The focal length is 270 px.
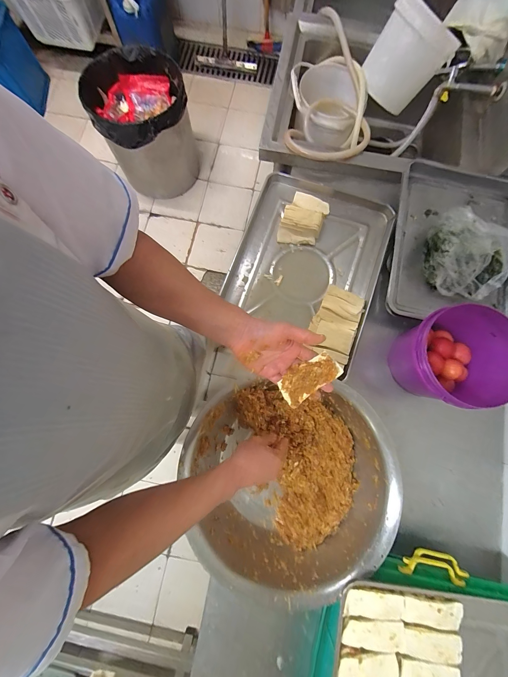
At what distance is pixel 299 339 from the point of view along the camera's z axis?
1.436 ft

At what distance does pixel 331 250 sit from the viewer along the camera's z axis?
823 millimetres

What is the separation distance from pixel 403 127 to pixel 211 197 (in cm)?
101.2

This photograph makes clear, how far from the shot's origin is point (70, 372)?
0.268 meters

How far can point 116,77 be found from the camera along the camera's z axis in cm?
126.6

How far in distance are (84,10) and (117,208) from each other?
6.398 ft

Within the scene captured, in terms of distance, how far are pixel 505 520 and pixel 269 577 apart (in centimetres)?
61.1

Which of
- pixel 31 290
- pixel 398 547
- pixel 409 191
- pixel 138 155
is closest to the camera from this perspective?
pixel 31 290

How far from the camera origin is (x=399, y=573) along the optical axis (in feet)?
1.850

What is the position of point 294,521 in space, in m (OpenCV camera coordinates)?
(0.100, 0.447, 0.664)

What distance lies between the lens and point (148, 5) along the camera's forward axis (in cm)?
139.8

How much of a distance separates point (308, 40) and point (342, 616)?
5.278 ft

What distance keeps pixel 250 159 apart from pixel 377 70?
0.841m

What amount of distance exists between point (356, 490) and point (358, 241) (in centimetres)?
68.9

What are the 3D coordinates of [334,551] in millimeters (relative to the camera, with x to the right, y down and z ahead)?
(183, 486, 619)

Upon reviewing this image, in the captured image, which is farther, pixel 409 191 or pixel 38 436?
pixel 409 191

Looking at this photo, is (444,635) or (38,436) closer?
(38,436)

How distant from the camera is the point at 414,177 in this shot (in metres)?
0.812

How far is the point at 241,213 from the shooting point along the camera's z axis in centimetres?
163.4

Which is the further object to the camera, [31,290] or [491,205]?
[491,205]

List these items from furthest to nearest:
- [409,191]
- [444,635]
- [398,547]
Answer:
[409,191], [398,547], [444,635]

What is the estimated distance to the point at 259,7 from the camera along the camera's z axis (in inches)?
61.55

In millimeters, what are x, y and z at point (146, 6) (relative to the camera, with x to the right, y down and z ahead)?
(-554, -1709, 1396)
